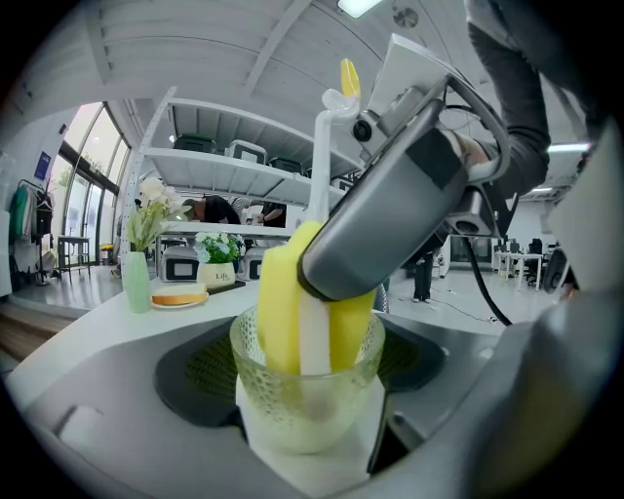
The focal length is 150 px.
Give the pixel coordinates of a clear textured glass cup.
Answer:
(293, 415)

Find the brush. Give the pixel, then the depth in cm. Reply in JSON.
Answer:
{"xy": [275, 312], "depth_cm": 6.7}

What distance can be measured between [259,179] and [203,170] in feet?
1.39

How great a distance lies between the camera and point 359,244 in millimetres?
50

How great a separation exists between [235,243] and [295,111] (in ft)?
7.25

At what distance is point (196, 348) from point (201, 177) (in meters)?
1.31

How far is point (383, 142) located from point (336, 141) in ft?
8.47

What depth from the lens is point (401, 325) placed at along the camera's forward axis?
0.06m

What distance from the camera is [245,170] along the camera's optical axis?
86.6 centimetres

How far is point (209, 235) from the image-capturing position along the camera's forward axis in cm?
38.1

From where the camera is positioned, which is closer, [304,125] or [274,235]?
[274,235]

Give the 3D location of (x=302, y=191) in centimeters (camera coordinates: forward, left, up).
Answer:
(130.1, 5.8, 51.2)

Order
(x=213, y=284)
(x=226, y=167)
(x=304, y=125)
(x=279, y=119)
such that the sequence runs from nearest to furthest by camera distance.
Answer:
(x=213, y=284)
(x=226, y=167)
(x=279, y=119)
(x=304, y=125)

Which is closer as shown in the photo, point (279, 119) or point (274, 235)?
point (274, 235)

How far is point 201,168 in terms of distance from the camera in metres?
0.78

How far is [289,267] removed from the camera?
0.07 meters

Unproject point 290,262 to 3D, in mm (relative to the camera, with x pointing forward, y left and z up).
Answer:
(65, 8, -7)

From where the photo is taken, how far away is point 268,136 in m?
1.08

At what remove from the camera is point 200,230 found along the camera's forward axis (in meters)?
0.67
